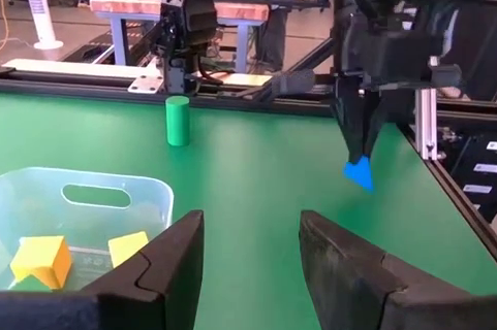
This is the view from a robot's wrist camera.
Going 0.2 meters along the direction the fingers point: short of the thin blue block at x=356, y=171 still?
=> yes
Say whether the arm needs to shift left or right to align with the thin blue block at x=356, y=171.
=> right
